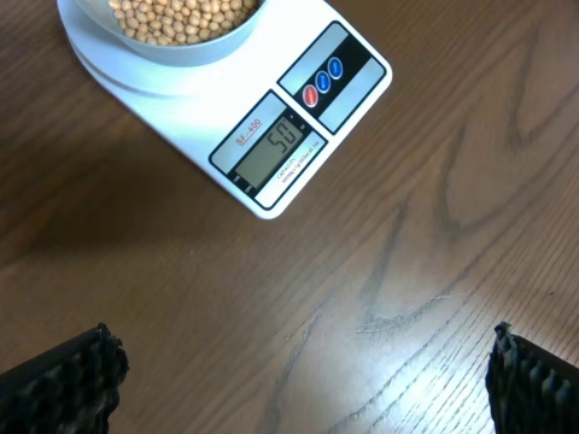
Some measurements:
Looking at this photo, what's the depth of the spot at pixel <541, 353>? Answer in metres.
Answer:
roughly 0.08 m
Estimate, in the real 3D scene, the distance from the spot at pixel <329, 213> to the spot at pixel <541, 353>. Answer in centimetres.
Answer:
roughly 22 cm
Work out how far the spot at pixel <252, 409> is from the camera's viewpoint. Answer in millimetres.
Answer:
roughly 271 mm
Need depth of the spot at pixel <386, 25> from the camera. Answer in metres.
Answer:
roughly 0.31 m
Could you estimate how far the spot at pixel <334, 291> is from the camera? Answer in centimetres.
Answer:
roughly 29 cm
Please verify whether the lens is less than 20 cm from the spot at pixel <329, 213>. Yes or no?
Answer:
no
